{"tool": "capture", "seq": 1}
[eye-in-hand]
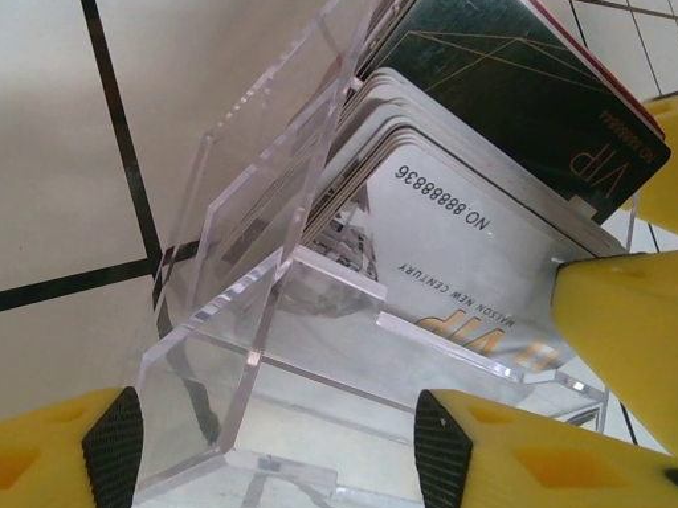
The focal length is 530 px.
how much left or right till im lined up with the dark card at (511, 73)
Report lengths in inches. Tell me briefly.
Close to 2.0 inches right.
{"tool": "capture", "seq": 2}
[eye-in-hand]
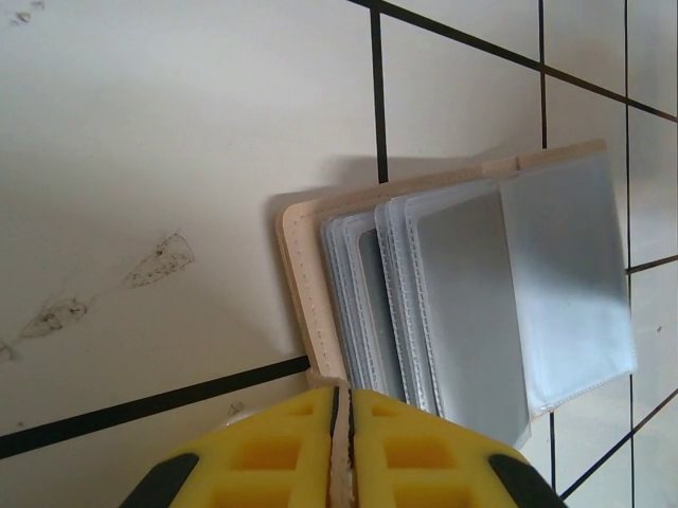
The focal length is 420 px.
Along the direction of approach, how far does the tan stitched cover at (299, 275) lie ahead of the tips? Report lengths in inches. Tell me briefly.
Roughly 0.9 inches.
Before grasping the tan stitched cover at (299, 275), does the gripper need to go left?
Yes.
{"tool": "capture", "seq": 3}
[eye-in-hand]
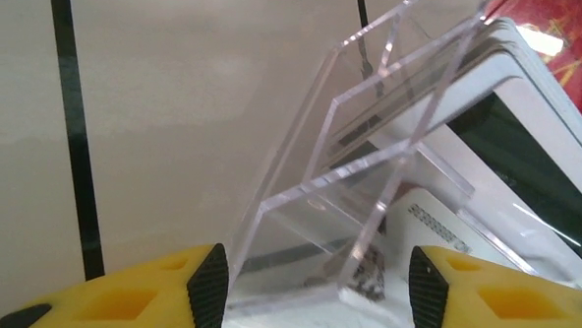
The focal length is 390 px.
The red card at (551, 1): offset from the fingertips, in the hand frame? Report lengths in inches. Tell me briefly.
About 2.4 inches right, 2.2 inches up and 1.4 inches forward.
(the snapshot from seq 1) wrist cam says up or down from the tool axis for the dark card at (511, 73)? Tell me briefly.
Up in the wrist-cam view.
